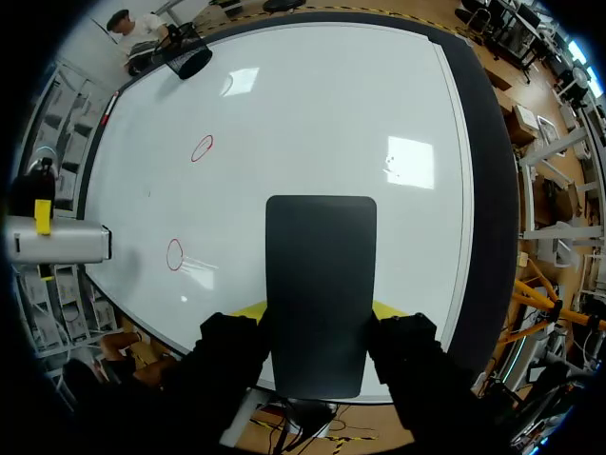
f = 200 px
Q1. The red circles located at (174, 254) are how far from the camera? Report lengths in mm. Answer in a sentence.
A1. That's 236 millimetres.

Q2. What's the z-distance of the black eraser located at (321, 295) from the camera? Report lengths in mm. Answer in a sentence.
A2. It's about 86 millimetres away.

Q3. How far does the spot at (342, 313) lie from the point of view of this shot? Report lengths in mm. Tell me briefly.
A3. Depth: 86 millimetres.

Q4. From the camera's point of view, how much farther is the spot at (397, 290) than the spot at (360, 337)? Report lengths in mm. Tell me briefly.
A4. Roughly 98 millimetres farther from the camera.

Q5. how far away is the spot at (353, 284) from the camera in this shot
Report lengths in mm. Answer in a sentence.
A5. The spot at (353, 284) sits about 86 millimetres away.

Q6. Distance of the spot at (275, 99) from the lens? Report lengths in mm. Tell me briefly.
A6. Estimated at 218 millimetres.

